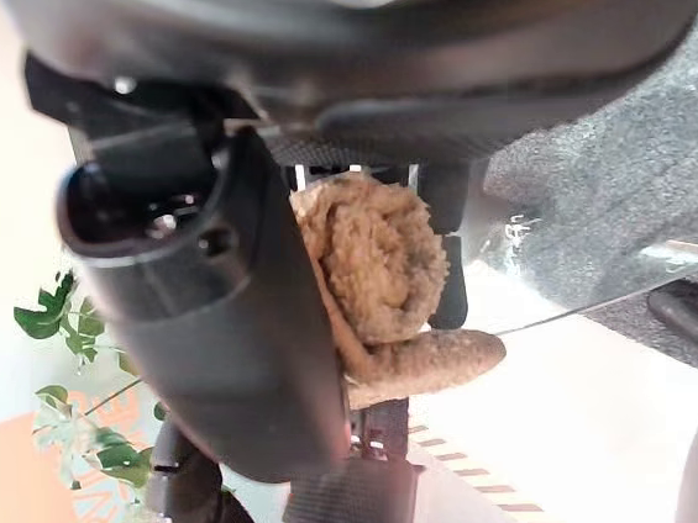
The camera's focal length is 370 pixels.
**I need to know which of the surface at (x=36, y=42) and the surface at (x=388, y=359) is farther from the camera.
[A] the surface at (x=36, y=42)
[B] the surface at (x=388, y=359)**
B

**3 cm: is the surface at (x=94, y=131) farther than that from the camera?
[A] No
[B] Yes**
B

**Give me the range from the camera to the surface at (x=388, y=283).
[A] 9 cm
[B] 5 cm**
A

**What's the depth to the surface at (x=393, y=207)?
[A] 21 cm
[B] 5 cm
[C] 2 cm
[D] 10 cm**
D

